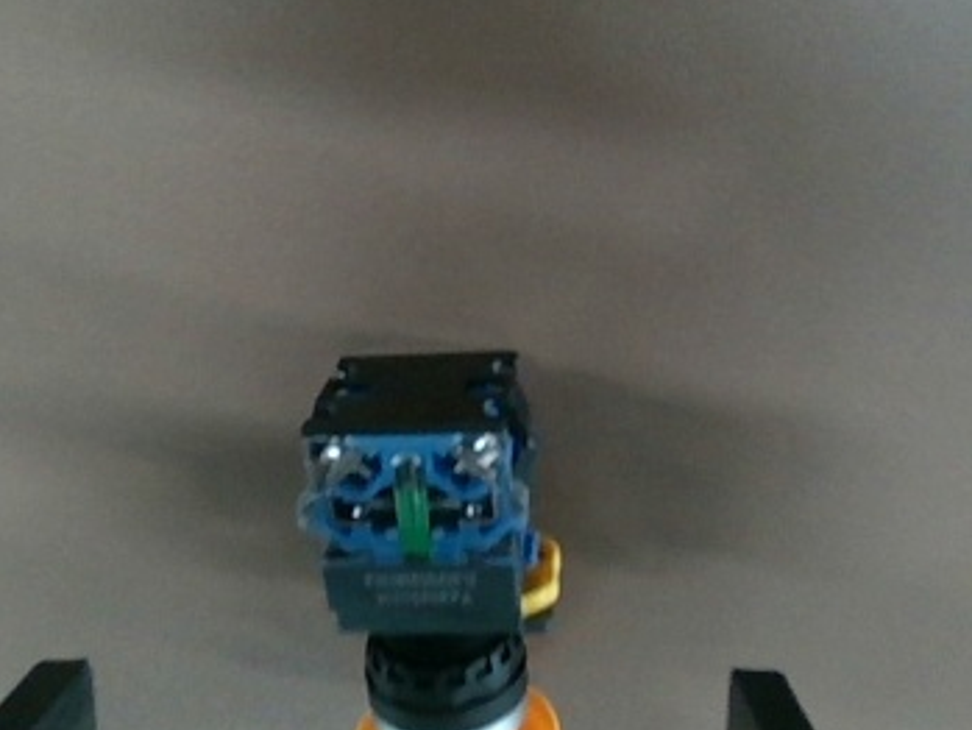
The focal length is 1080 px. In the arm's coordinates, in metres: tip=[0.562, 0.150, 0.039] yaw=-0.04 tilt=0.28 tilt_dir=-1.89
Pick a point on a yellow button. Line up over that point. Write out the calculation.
Yellow button: at (424, 589)
Going straight down, the gripper lands at: (432, 626)
Error right in the picture ≈ -0.001 m
Error up in the picture ≈ 0.008 m
Picture right, in the arm's axes = (cos(yaw), sin(yaw)) = (cos(-0.04), sin(-0.04)) = (0.999, -0.040)
Picture up, in the arm's axes = (-sin(yaw), cos(yaw)) = (0.040, 0.999)
Move = error right × picture right + error up × picture up = -0.001 × (0.999, -0.040) + 0.008 × (0.040, 0.999) = (-0.001, 0.008) m
Target = tip + move = (0.562, 0.150) + (-0.001, 0.008) = (0.561, 0.158) m
Distance to move = √((-0.001)² + 0.008²) = 0.008 m
Lined up before the move (within 0.02 m)? 0.008 < 0.02, so yes
